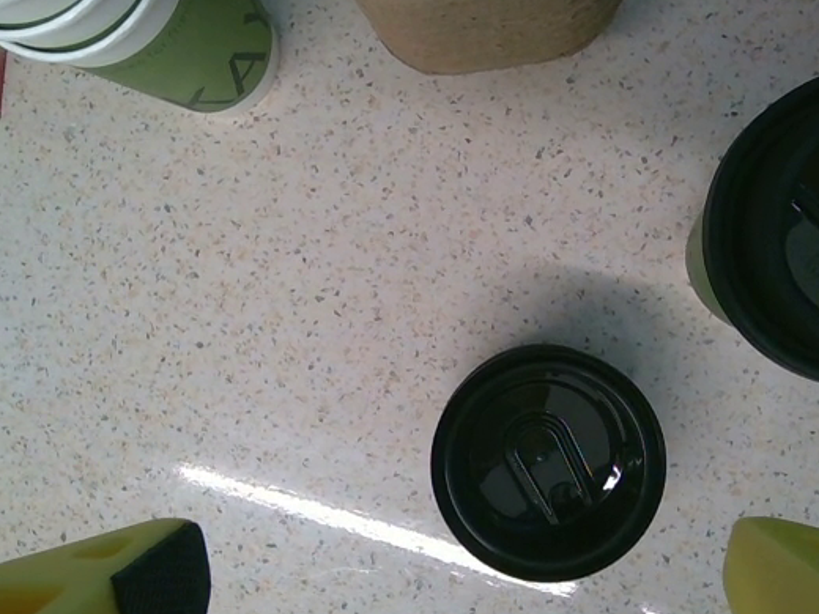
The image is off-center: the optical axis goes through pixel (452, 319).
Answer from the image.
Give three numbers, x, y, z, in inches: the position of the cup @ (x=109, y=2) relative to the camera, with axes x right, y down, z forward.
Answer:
(-4.3, -4.0, 7.6)
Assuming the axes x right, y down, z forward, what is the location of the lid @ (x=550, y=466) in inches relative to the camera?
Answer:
(1.6, 2.4, 9.9)
